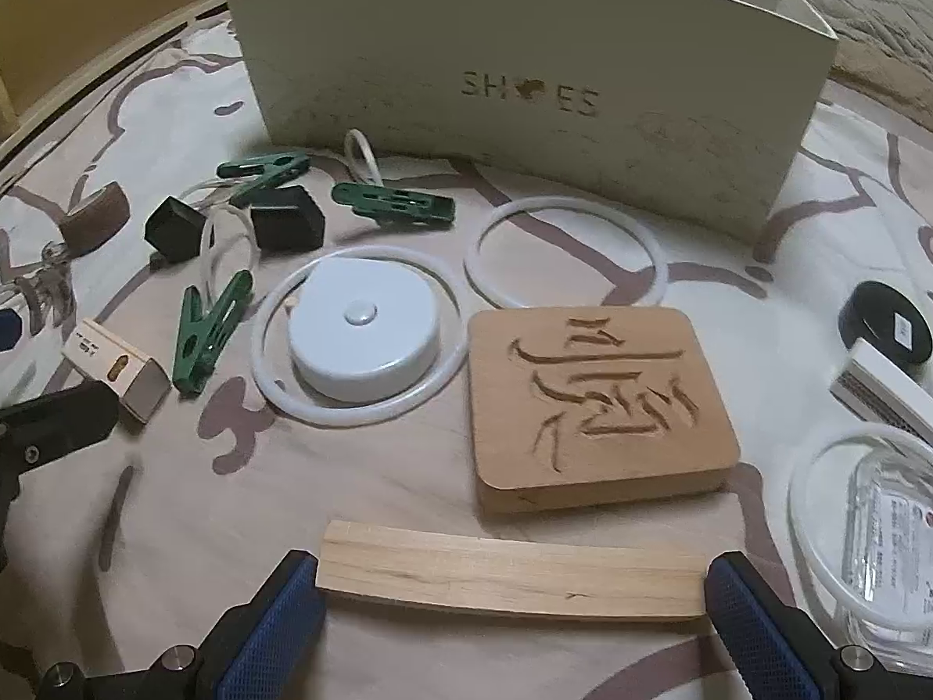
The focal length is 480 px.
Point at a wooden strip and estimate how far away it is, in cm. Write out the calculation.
Pixel: (397, 566)
Opposite edges: (509, 614), (515, 541)
Span in the image = √((515 − 509)² + (614 − 541)²) = 73 px
Actual span ≈ 1.7 cm
Depth = focal length × actual span / span in the image = 480 × 1.7 / 73 = 11.2 cm
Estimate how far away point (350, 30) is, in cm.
16.4
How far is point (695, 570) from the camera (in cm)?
11.3
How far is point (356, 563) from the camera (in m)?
0.105
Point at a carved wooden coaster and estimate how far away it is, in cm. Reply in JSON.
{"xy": [589, 403], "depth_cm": 13.3}
